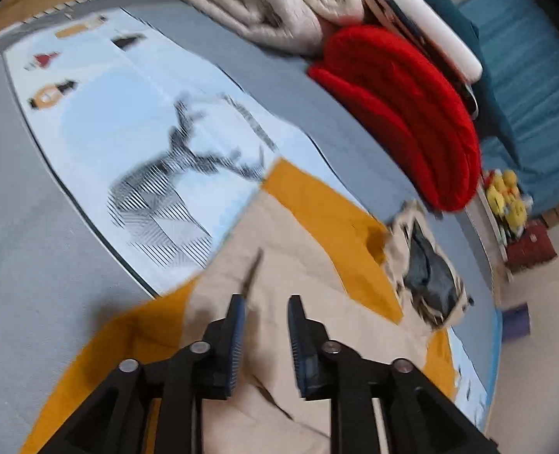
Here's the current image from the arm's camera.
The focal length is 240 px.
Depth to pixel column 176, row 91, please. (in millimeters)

approximately 271 millimeters

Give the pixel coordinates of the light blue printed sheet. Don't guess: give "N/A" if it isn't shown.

column 132, row 131

